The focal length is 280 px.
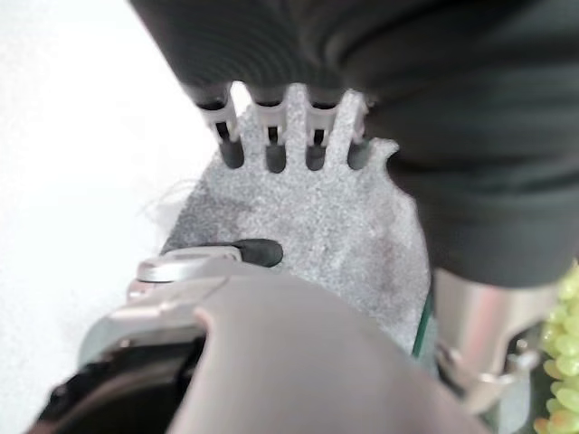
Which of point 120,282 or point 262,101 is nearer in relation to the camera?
point 262,101

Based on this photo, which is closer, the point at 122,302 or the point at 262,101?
the point at 262,101

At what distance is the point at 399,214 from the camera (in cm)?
73.6

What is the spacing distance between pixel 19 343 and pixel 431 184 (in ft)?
2.81

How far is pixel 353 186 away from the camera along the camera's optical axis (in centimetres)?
71.1

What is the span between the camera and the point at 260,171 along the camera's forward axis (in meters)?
0.67

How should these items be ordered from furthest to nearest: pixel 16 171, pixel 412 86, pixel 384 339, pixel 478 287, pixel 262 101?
pixel 16 171 > pixel 262 101 > pixel 384 339 > pixel 478 287 > pixel 412 86

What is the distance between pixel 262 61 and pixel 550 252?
0.351ft

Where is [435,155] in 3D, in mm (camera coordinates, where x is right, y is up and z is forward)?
(37, 21, 75)

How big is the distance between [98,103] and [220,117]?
0.65 m

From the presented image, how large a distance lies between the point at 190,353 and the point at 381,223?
67.0 centimetres

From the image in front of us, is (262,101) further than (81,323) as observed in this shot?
No

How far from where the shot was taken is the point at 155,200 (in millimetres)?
641

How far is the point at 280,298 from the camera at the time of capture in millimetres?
147

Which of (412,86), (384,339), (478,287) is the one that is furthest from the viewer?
(384,339)

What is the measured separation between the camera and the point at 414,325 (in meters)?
0.74

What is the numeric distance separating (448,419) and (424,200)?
0.07m

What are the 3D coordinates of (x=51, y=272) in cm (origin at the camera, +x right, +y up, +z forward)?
(-52.9, -8.2, 61.0)

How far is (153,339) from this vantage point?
118 millimetres

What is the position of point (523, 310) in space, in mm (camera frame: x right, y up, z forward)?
(80, -27, 101)

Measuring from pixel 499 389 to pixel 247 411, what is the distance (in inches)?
5.27

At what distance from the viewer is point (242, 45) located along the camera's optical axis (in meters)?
0.09

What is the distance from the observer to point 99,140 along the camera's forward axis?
624 millimetres
